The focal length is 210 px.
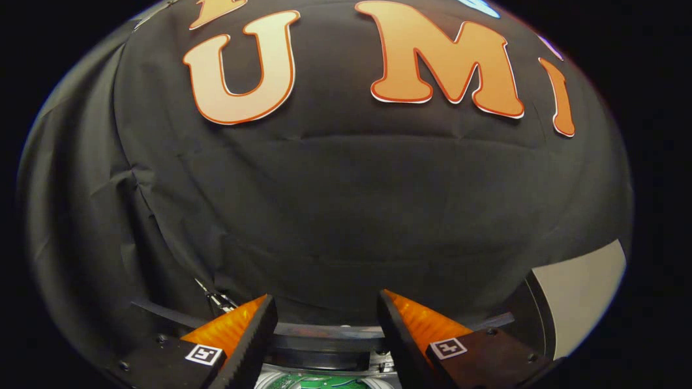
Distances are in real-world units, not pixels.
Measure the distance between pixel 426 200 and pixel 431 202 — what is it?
0.014 metres

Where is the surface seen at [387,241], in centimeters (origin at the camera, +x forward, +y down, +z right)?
(53.8, 14.0, 11.3)

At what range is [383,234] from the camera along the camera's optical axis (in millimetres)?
529

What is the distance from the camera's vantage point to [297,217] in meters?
0.527

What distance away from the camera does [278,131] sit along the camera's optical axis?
0.421 meters

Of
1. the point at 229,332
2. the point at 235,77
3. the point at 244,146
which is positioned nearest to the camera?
the point at 229,332

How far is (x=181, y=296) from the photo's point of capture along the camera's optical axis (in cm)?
50.8

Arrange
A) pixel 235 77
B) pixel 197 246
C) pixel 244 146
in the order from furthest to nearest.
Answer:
1. pixel 197 246
2. pixel 244 146
3. pixel 235 77

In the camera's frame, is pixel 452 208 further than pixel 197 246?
No

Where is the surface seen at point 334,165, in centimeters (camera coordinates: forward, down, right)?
(45.3, -7.2, -2.3)

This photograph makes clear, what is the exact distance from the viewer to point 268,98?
376 millimetres

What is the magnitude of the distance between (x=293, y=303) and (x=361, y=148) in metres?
0.712

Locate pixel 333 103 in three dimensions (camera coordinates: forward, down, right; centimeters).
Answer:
(38.5, -21.0, -2.0)

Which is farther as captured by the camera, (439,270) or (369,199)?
(439,270)

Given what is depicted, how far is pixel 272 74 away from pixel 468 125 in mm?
430

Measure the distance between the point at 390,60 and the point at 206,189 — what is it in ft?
1.961

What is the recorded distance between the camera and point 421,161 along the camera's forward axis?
434mm

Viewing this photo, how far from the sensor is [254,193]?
506 millimetres

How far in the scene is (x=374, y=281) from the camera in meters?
0.614

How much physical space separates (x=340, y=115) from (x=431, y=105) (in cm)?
19.1

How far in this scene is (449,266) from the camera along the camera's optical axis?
1.858ft

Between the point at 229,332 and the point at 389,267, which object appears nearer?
the point at 229,332

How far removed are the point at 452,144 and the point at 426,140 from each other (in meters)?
0.064
